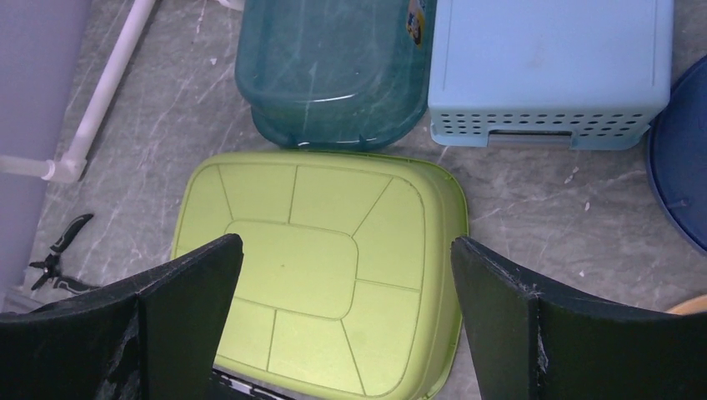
1. Looking at the image, does the container at (332, 62) sit to the right of the end effector?
nope
2. How far is the container at (332, 62) beyond where the jaws currently end, along the gripper axis, in metres? Number only.
0.370
